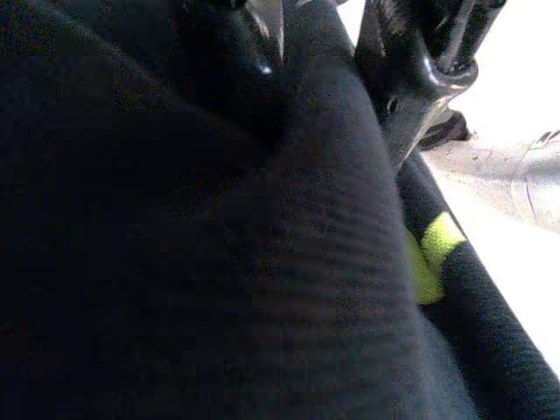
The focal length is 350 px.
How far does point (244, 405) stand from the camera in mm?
52

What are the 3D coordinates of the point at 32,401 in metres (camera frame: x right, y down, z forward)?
(-0.037, 0.028, 0.051)

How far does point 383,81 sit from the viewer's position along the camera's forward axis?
63mm

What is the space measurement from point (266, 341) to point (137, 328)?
0.020m

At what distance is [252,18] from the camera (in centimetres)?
5.6

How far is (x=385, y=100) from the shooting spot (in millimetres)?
64

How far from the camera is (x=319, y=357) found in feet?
0.191

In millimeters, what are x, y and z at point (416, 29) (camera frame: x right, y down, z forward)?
(22, -29, 54)

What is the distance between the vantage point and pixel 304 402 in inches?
2.16

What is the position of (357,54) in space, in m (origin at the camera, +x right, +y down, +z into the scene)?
(0.015, -0.032, 0.069)

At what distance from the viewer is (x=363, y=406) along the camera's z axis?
0.058 metres

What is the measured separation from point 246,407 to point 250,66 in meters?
0.055

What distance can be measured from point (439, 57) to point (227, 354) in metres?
0.058

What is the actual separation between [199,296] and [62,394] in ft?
0.080

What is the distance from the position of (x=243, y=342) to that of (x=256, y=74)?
4.5cm

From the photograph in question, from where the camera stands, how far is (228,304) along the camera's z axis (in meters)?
0.056

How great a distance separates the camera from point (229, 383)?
0.172 ft
